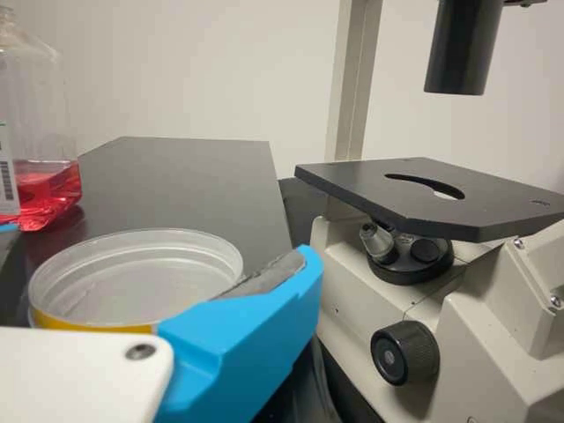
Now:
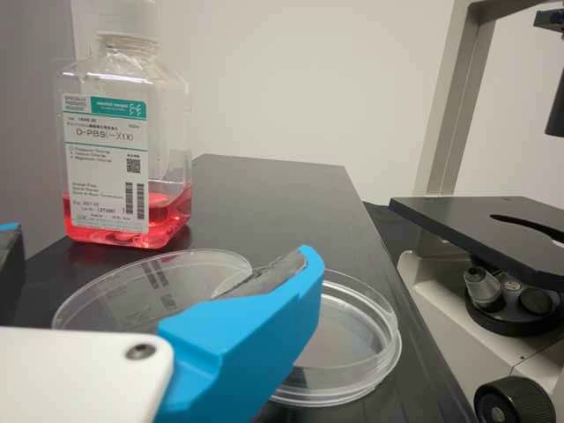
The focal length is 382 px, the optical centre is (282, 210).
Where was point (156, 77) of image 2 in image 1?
[10, 44]
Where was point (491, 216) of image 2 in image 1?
[385, 175]
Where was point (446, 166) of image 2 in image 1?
[351, 133]
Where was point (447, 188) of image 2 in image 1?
[354, 153]
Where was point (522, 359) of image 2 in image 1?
[412, 304]
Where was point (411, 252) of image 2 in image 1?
[321, 217]
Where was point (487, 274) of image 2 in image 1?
[379, 229]
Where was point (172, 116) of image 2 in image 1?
[36, 88]
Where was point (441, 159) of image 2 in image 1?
[345, 125]
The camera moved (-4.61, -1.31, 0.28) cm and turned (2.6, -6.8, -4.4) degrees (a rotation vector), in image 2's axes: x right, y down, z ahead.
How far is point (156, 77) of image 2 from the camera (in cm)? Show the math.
Match in image 1: (10, 44)
Lens distortion: small
Corrected for the turn = (10, 44) rotated by (-2.6, 6.8, 4.4) degrees = (89, 58)
Parallax in x = 89 - 156 = -67 px
Pixels from centre = 89 - 282 = -193 px
Depth = (focal length * move right - pixels from centre * move ahead) / parallax = (382 * (-4.61) - (-193) * 0.28) / (-67) = (-1761.02 - (-54.04)) / (-67) = -1706.98 / (-67) = 25.5 cm
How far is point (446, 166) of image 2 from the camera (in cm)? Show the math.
Match in image 1: (351, 133)
Lens distortion: small
Corrected for the turn = (351, 133) rotated by (-2.6, 6.8, 4.4) degrees = (404, 156)
Parallax in x = 404 - 446 = -42 px
Pixels from centre = 404 - 282 = 122 px
Depth = (focal length * move right - pixels from centre * move ahead) / parallax = (382 * (-4.61) - 122 * 0.28) / (-42) = (-1761.02 - 34.16) / (-42) = -1795.18 / (-42) = 42.7 cm
